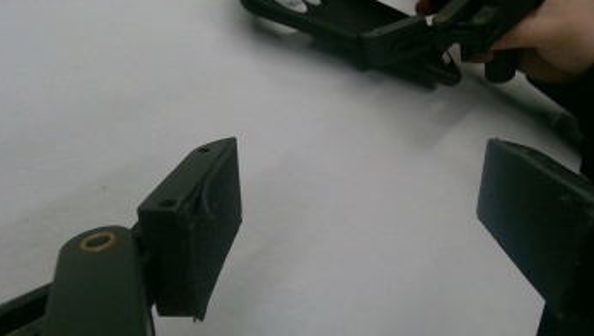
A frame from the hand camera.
| pixel column 367, row 41 depth estimate | 22.4 cm. |
| d(the case at pixel column 302, row 0, pixel column 246, row 246) | 19.2 cm. |
